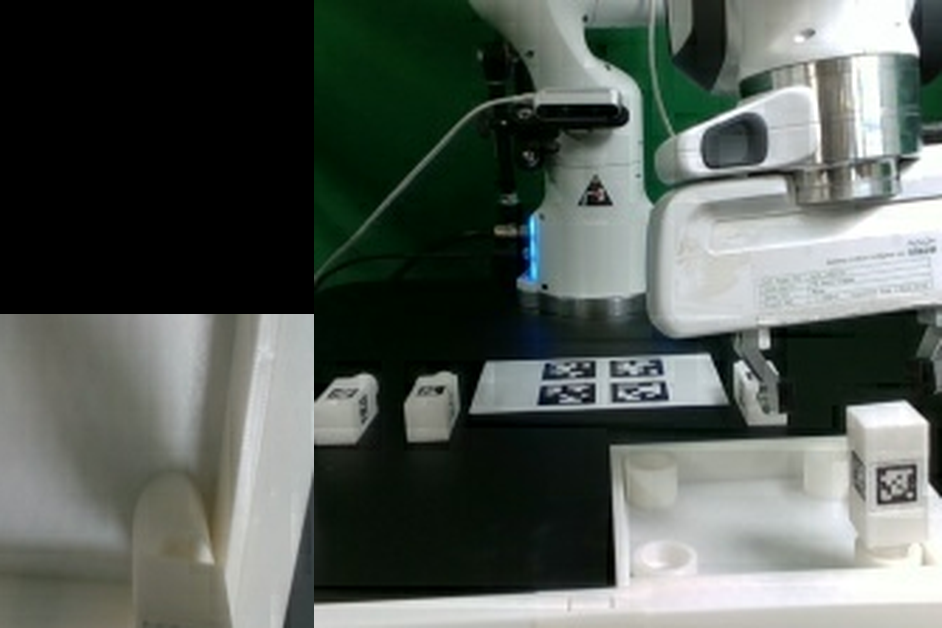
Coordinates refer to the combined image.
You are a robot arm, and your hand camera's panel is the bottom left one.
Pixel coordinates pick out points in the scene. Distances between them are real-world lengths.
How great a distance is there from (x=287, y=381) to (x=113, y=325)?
0.07 meters

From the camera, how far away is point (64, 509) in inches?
7.23

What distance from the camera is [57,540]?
18.9 centimetres

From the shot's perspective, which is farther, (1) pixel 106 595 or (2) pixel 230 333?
(1) pixel 106 595

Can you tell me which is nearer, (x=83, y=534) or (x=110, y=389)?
(x=110, y=389)

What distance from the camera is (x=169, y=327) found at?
160 mm

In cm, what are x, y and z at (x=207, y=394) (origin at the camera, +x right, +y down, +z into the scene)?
(2.1, -1.8, 16.9)

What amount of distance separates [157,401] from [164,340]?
16 mm

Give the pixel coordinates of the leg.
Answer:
(174, 595)

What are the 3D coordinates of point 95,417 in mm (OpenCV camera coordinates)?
(-26, -13, 171)

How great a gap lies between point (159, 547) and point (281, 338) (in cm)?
6.3

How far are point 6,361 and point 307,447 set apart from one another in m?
0.12

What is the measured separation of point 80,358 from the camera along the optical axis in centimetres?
16.2

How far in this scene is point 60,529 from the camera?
0.19 m

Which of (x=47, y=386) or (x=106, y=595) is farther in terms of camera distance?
(x=106, y=595)

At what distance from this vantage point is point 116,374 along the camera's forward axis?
165 millimetres

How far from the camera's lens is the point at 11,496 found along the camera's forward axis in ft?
0.59

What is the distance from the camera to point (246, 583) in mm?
177
